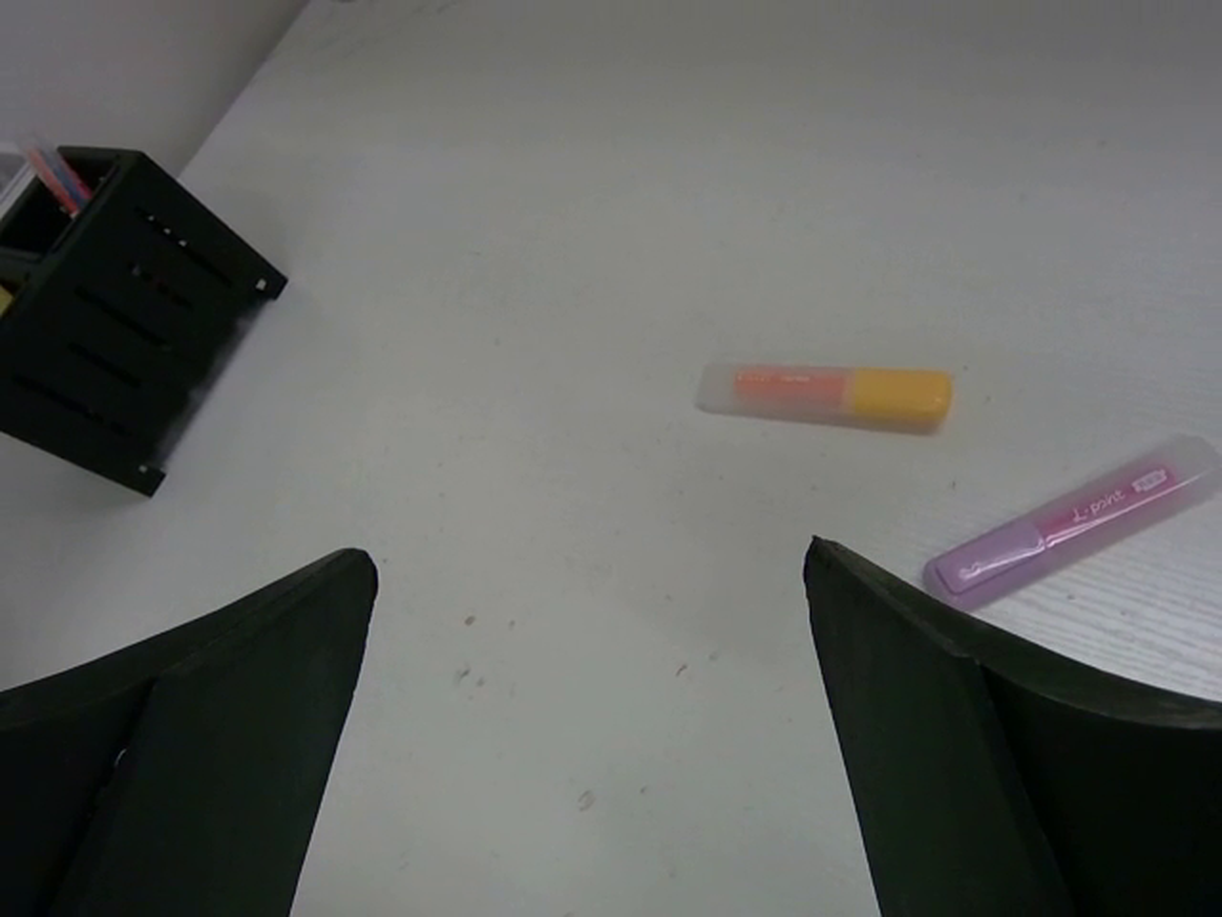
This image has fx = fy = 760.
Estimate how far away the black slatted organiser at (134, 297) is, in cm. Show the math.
Physical size ≈ 18.5 cm
Edge pixels: (24, 441), (183, 189)
Apparent size = √((183 - 24)² + (441 - 189)²) = 298 px
Distance = focal length · physical size / apparent size = 760 · 18.5 / 298 = 47.2 cm
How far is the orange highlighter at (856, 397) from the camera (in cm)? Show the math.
Physical size ≈ 12.0 cm
Edge pixels: (699, 392), (949, 401)
Apparent size = √((949 - 699)² + (401 - 392)²) = 250 px
Distance = focal length · physical size / apparent size = 760 · 12.0 / 250 = 36.5 cm
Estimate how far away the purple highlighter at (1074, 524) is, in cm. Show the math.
Physical size ≈ 2.4 cm
Edge pixels: (1061, 498), (1090, 554)
Apparent size = √((1090 - 1061)² + (554 - 498)²) = 63 px
Distance = focal length · physical size / apparent size = 760 · 2.4 / 63 = 29.0 cm
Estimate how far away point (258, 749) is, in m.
0.102
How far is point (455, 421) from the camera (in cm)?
44.8
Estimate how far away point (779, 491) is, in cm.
35.6
